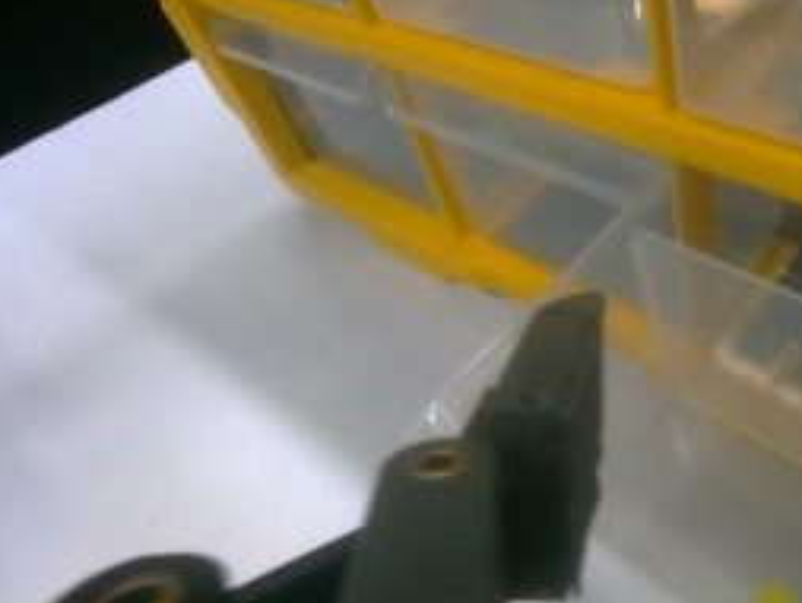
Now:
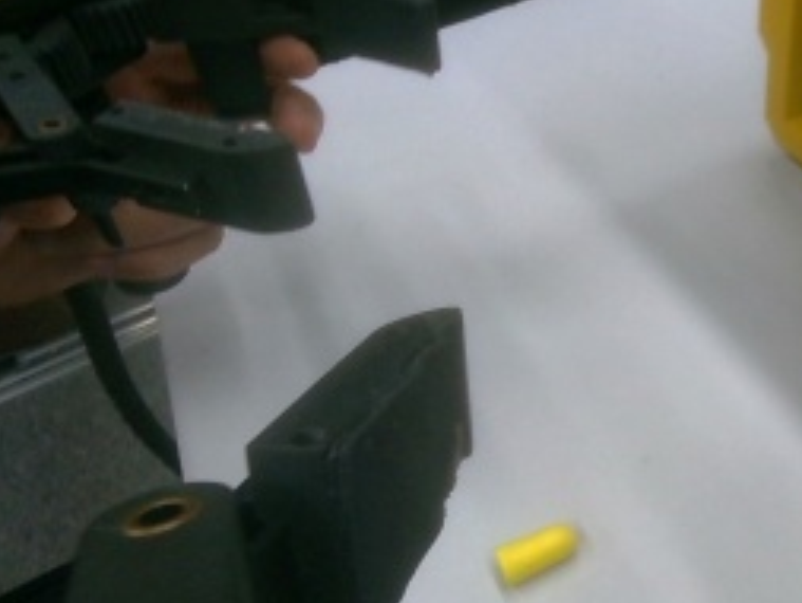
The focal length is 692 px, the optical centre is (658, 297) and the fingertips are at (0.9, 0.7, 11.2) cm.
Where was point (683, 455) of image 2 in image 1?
[190, 503]
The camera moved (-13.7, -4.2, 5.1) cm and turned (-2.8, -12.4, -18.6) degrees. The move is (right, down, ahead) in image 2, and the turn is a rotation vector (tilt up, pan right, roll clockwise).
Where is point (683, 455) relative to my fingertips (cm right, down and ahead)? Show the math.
Same point in image 1: (190, 503)
Lens distortion: small
With the camera's turn undone = (190, 503) rotated by (2.8, 12.4, 18.6) degrees = (354, 328)
Shift in x = 354 - 683 = -329 px
Pixels from centre = 354 - 658 = -304 px
Depth = (focal length * move right - pixels from centre * move ahead) / shift = (692 * (-13.7) - (-304) * 5.1) / (-329) = (-9480.4 - (-1550.4)) / (-329) = -7930 / (-329) = 24.1 cm
Right of the camera = (x - centre x) * depth / focal length = (683 - 658) * 24.1 / 692 = 0.9 cm
Down from the camera = (y - centre y) * depth / focal length = (455 - 297) * 24.1 / 692 = 5.5 cm
Offset = (right, down, depth) - fingertips = (0.9, 5.5, 24.1) - (0.9, 0.7, 11.2) = (0.0, 4.8, 12.9) cm
Between the fingers? no
